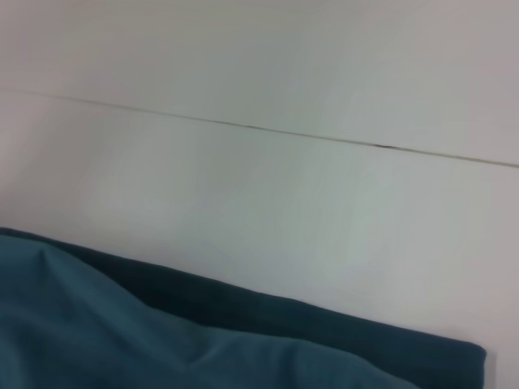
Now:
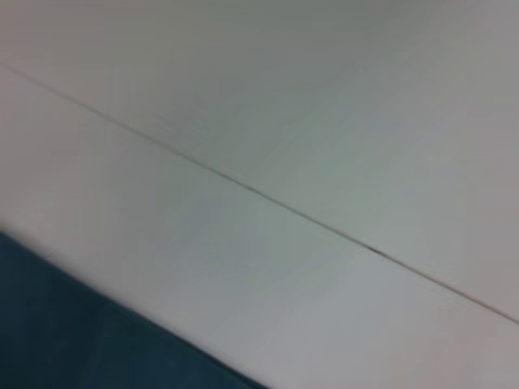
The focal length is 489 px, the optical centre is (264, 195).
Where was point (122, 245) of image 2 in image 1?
[141, 209]
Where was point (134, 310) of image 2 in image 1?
[163, 261]
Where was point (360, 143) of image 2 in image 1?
[346, 48]
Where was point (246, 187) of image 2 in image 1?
[243, 125]
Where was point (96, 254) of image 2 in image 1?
[121, 224]
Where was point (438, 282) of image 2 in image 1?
[448, 152]
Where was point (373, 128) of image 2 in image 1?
[356, 29]
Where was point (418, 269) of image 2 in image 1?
[425, 147]
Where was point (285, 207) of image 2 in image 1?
[283, 131]
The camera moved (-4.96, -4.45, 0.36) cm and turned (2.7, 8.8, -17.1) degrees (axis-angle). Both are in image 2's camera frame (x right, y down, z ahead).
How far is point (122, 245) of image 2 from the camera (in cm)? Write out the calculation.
In image 1: (141, 209)
Lens distortion: small
Corrected for the turn = (141, 209) rotated by (-2.7, -8.8, 17.1) degrees = (56, 183)
Parallax in x = 56 − 122 = -66 px
Pixels from centre = 56 − 264 = -208 px
Depth = (focal length × move right − pixels from centre × move ahead) / parallax = (489 × (-4.96) − (-208) × 0.36) / (-66) = (-2425.44 − (-74.88)) / (-66) = -2350.56 / (-66) = 35.6 cm
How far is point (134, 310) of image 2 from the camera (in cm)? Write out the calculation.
In image 1: (163, 261)
Lens distortion: small
Corrected for the turn = (163, 261) rotated by (-2.7, -8.8, 17.1) degrees = (62, 242)
Parallax in x = 62 − 134 = -72 px
Pixels from centre = 62 − 264 = -202 px
Depth = (focal length × move right − pixels from centre × move ahead) / parallax = (489 × (-4.96) − (-202) × 0.36) / (-72) = (-2425.44 − (-72.72)) / (-72) = -2352.72 / (-72) = 32.7 cm
